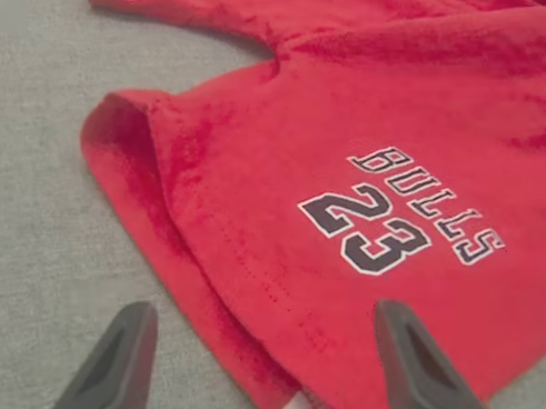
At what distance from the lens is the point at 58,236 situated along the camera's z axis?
0.532 ft

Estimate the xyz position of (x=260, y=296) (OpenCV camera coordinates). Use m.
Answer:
(-0.004, 0.026, 0.154)

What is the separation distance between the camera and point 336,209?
179 mm

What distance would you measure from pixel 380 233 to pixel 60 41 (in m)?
0.160

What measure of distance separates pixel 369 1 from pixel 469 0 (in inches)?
3.00

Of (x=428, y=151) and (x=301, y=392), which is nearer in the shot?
(x=301, y=392)

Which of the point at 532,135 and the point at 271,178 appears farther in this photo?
the point at 532,135

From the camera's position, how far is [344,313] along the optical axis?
152mm

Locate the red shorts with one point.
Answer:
[455,110]

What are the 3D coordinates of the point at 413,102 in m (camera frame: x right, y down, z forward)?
(0.058, -0.042, 0.232)

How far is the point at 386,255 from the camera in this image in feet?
0.551

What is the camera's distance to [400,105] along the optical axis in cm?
23.0

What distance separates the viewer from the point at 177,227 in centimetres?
16.5

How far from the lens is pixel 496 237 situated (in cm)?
18.3

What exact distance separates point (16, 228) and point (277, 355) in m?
0.086

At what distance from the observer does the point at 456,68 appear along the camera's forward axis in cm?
24.0

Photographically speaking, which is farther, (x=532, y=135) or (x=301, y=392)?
(x=532, y=135)

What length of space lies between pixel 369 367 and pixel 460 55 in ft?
0.504
